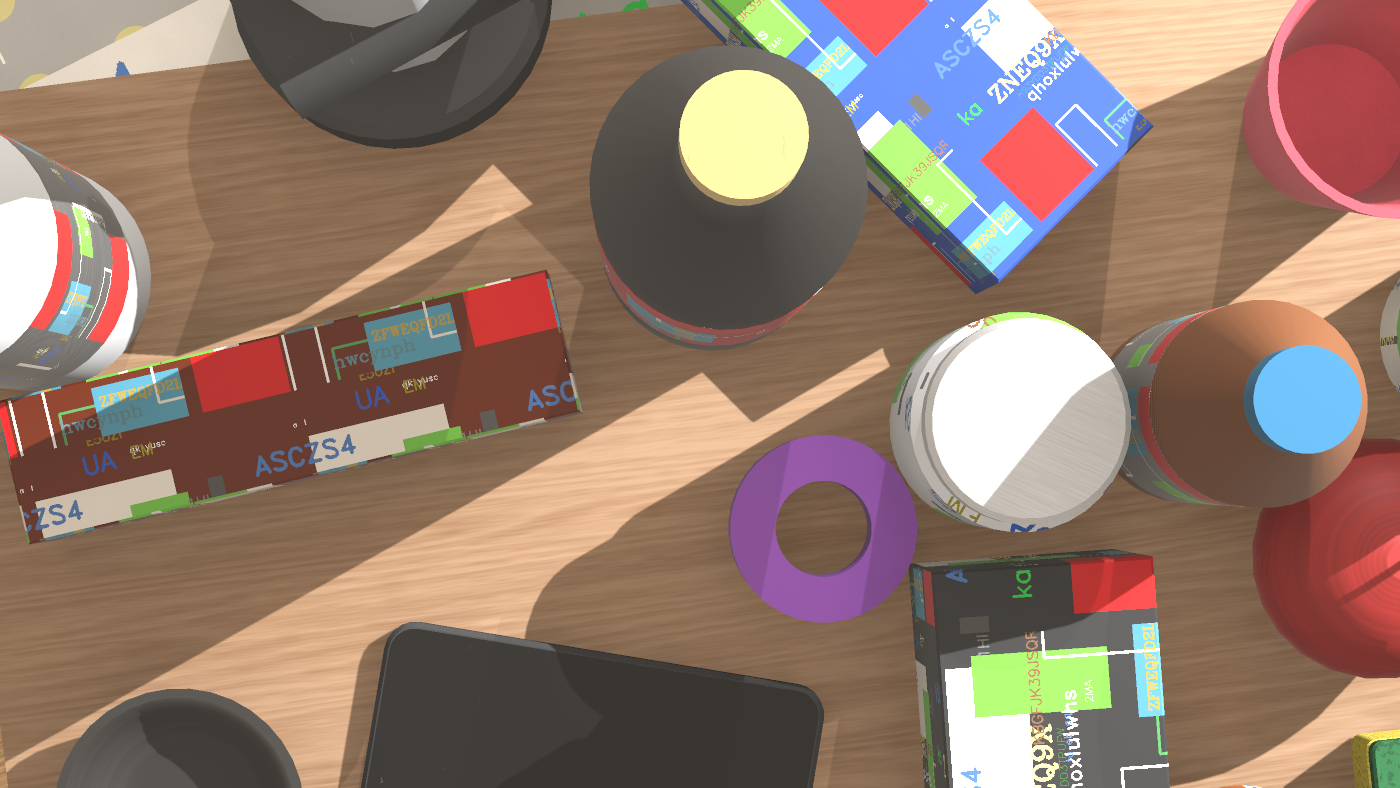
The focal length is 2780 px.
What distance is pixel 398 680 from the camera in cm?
93.0

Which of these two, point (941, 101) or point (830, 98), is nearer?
point (830, 98)

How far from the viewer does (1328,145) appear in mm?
945

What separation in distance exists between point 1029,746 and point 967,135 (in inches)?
7.62

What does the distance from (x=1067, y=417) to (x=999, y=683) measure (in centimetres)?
8.8

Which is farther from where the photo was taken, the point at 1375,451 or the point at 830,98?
the point at 1375,451

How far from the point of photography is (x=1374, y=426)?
947 millimetres

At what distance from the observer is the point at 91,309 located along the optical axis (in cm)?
85.4

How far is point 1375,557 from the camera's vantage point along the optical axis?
874mm

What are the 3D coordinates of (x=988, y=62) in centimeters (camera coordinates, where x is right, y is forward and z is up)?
(9.2, 88.5, 10.5)

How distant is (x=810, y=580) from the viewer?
0.923 m

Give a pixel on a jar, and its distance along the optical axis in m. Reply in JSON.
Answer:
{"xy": [1011, 423], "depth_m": 0.845}

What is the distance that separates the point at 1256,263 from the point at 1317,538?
112 mm

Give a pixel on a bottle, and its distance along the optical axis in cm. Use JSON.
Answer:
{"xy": [1241, 406], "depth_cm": 78.9}

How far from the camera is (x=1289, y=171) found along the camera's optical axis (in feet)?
2.878

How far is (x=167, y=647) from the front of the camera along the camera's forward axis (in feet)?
3.073

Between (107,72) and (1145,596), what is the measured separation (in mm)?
388

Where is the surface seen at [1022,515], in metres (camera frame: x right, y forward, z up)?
(0.098, 0.845, -0.037)

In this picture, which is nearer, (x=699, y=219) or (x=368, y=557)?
(x=699, y=219)
